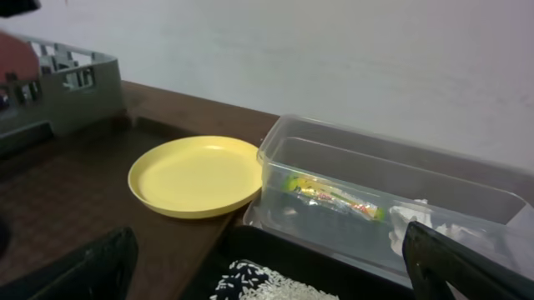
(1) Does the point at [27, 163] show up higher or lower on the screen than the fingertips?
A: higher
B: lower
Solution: A: higher
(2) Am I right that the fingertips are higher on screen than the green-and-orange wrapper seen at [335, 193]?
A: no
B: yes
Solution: A: no
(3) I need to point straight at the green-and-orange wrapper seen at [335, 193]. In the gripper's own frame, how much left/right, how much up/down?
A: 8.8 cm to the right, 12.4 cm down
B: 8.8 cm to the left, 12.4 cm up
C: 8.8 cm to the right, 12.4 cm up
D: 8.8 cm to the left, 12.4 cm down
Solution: A: 8.8 cm to the right, 12.4 cm down
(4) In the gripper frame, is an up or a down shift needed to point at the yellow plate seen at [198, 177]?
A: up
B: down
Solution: B: down
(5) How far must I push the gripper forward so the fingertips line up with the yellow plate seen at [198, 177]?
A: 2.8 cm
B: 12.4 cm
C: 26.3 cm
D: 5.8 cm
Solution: C: 26.3 cm
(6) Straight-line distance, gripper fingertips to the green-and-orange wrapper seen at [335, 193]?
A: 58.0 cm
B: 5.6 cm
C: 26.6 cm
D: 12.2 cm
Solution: C: 26.6 cm
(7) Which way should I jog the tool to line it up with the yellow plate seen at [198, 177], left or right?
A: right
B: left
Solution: B: left
